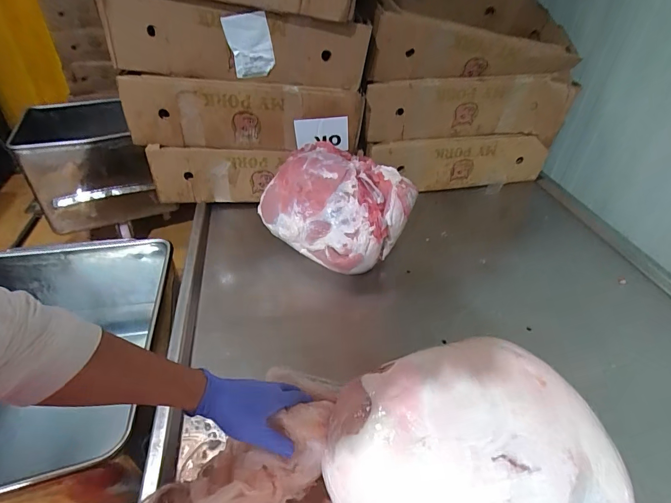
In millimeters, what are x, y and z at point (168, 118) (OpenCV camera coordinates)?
(-397, -318, 913)

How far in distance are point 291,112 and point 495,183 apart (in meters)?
0.678

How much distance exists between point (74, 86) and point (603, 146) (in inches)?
102.65

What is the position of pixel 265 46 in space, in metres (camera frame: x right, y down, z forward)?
(-0.151, -0.444, 0.831)

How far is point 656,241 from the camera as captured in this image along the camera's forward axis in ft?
3.570

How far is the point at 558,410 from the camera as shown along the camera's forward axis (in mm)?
456

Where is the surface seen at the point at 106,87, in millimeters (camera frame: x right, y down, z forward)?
(-1255, -899, 2105)

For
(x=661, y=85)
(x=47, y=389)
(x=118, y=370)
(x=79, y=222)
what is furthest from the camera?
(x=79, y=222)

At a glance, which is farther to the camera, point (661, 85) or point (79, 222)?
point (79, 222)

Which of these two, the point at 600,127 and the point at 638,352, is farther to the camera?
the point at 600,127

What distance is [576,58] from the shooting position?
1031 mm

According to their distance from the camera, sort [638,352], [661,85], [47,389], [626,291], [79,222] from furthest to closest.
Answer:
[79,222]
[661,85]
[626,291]
[638,352]
[47,389]

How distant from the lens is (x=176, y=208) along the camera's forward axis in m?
2.097

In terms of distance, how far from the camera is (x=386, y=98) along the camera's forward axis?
100.6cm

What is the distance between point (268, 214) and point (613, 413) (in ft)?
2.554

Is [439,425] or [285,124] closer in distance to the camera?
[439,425]

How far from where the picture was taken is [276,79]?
0.966 metres

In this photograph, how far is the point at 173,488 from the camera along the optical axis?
0.543m

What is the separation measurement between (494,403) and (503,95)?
0.879 meters

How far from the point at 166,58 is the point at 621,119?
4.178ft

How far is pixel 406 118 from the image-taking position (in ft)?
3.462

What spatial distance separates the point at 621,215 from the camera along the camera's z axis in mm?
1159

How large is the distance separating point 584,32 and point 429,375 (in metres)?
1.269
